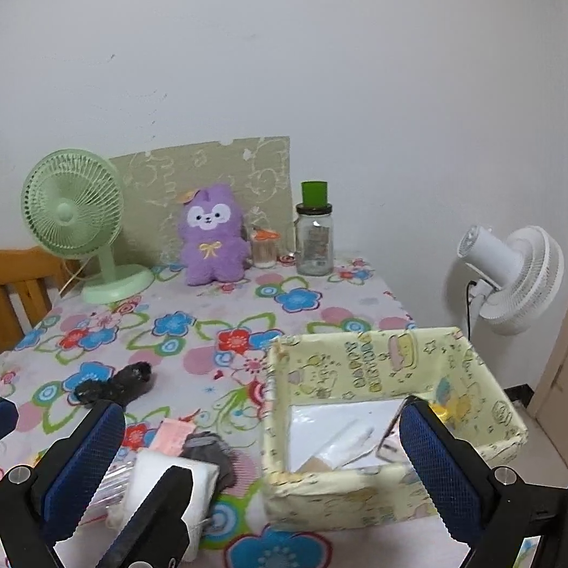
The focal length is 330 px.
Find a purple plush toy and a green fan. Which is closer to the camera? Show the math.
Purple plush toy: pixel (214, 252), depth ~ 64.7 cm
Green fan: pixel (70, 196), depth ~ 48.9 cm
Compare the depths: 48.9 < 64.7
Answer: green fan
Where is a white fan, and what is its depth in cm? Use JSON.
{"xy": [520, 269], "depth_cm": 59.4}
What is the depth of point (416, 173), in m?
0.700
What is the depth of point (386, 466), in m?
0.178
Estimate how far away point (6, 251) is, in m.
0.727
